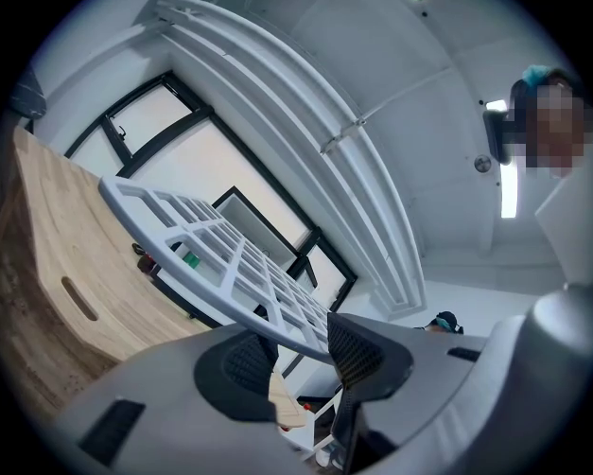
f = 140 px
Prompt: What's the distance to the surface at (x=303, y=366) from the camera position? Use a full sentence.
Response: The estimated depth of the surface at (x=303, y=366) from the camera is 1.33 meters.

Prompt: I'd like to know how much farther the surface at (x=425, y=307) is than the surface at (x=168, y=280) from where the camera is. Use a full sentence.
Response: The depth of the surface at (x=425, y=307) minus the depth of the surface at (x=168, y=280) comes out to 1.14 meters.

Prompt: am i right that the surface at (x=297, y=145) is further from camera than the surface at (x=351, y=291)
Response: no

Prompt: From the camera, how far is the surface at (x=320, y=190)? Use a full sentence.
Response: The distance between the lens and the surface at (x=320, y=190) is 1.21 meters.

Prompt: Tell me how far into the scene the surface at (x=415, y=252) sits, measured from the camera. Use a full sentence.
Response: From the viewpoint of this photo, the surface at (x=415, y=252) is 1.09 meters away.

